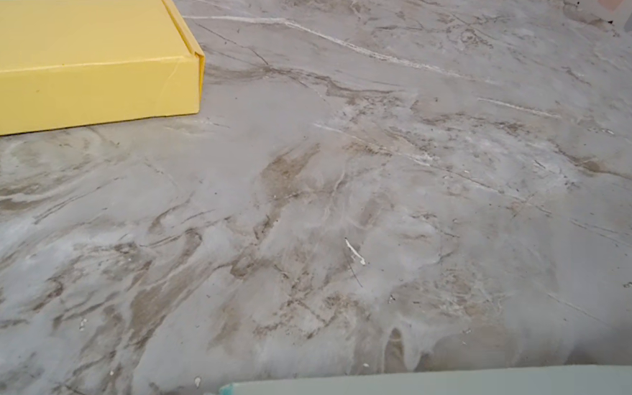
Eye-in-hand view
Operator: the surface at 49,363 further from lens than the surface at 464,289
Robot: No.
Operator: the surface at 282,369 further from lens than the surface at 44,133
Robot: No.
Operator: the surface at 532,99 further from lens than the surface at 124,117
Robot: Yes.
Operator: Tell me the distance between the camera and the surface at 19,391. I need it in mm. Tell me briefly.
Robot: I'd say 187 mm.
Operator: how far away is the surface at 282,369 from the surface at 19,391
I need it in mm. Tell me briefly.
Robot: approx 109 mm
